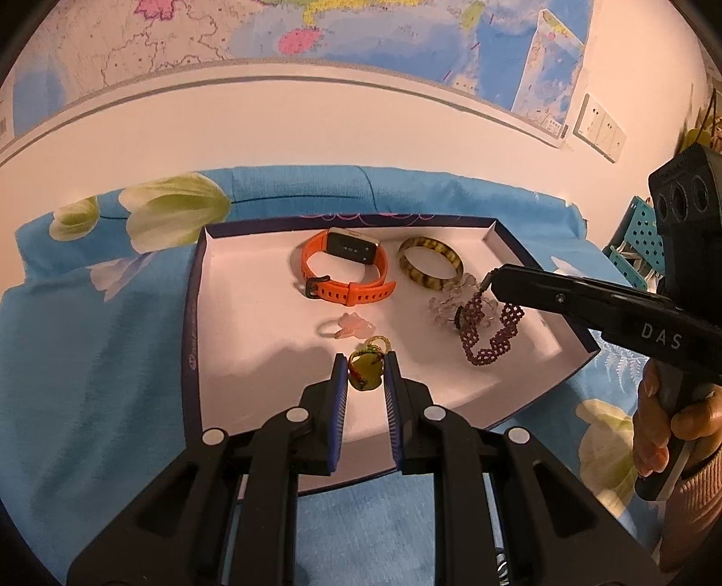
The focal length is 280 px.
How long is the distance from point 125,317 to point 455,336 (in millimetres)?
246

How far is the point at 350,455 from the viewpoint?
12.7 centimetres

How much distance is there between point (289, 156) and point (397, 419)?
261 millimetres

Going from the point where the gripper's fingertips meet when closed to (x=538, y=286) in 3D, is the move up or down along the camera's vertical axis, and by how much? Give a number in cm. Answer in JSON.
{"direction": "up", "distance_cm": 3.7}

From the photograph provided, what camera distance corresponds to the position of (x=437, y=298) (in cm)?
21.7

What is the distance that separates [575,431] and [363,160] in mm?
331

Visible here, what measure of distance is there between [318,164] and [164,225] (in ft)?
0.57

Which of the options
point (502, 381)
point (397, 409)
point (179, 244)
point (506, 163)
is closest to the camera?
point (397, 409)

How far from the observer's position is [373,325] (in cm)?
18.6

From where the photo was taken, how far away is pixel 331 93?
216 mm

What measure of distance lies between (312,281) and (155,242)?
18.9cm

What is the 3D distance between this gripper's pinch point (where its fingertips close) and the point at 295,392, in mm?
47

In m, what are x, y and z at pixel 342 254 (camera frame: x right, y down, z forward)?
(-0.017, -0.029, 0.225)

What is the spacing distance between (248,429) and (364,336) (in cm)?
9.3

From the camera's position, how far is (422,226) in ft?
0.84

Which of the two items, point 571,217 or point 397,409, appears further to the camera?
point 571,217

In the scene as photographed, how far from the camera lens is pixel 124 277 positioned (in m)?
0.17

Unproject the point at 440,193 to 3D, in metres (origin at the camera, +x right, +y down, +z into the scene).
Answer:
(0.094, -0.119, 0.317)

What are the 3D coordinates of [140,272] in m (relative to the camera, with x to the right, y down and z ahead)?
(-0.182, -0.015, 0.173)

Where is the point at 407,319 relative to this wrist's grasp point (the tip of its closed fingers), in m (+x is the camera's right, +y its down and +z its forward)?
(0.032, -0.014, 0.067)

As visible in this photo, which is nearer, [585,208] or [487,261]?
[487,261]

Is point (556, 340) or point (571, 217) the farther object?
point (571, 217)

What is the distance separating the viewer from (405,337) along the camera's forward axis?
0.19 metres

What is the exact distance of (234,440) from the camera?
0.07 metres

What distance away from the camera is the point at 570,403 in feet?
0.55

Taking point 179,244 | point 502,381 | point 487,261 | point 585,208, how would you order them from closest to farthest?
point 502,381 → point 179,244 → point 487,261 → point 585,208

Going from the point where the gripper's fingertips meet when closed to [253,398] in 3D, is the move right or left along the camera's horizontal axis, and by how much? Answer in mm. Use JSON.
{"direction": "left", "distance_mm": 61}
